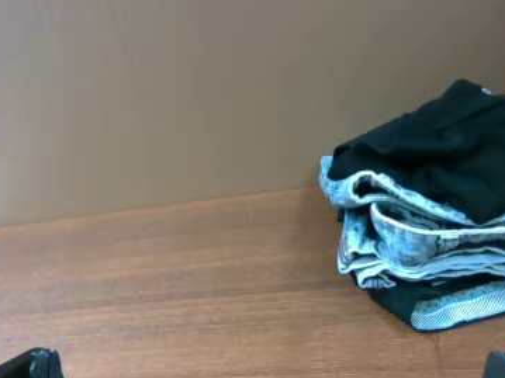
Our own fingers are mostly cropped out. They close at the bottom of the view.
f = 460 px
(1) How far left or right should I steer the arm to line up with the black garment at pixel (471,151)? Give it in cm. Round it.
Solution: 17 cm to the right
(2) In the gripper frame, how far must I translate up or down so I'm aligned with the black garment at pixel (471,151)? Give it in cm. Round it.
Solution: 5 cm down
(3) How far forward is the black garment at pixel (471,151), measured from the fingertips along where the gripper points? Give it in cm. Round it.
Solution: 30 cm
